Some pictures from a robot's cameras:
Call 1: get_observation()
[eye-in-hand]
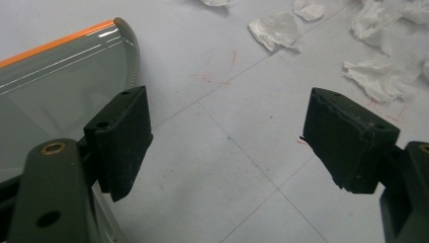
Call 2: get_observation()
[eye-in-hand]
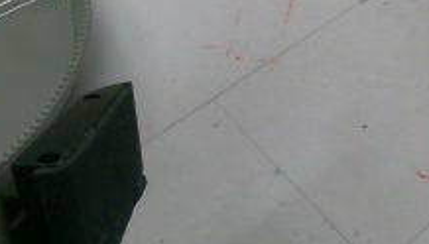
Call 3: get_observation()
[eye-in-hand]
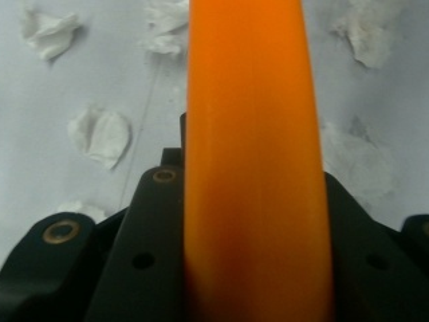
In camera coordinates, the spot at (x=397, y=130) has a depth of 17 centimeters.
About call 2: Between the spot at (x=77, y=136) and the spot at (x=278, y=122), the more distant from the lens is the spot at (x=278, y=122).
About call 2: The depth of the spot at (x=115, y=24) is 21 centimeters.
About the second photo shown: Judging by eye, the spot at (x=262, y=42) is 19 centimeters from the camera.
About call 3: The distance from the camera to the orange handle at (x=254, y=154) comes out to 6 centimeters.
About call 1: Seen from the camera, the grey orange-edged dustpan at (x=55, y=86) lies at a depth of 19 centimeters.
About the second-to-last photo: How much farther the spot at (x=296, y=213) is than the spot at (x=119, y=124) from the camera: 5 centimeters.
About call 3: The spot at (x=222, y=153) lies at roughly 6 centimeters from the camera.
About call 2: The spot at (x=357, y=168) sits 16 centimeters from the camera.
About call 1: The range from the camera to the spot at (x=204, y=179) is 15 centimeters.
